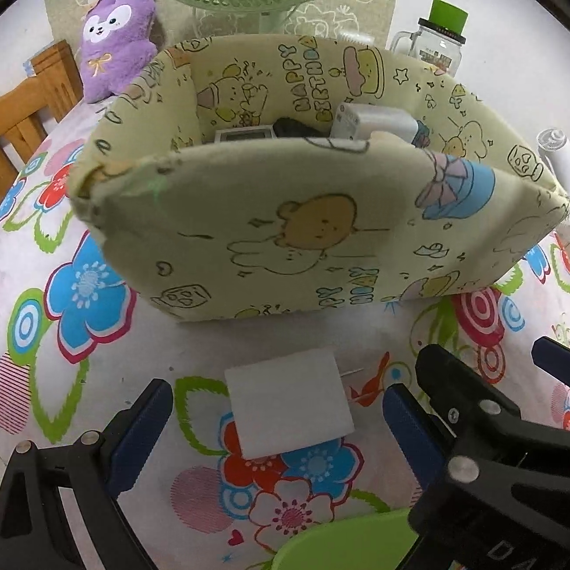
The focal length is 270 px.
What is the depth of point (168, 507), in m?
0.10
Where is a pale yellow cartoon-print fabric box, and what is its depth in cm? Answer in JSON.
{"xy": [316, 245], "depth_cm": 7.4}
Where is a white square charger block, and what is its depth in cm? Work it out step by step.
Position in the image: (289, 403)
Edge pixels: (233, 416), (344, 390)
Apparent size = sqrt((344 - 233)**2 + (416 - 390)**2) = 114 px
Actual size ~ 4.5 cm
Depth = focal length * actual size / apparent size = 270 * 4.5 / 114 = 10.7 cm
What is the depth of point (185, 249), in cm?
6.8
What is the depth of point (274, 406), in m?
0.10
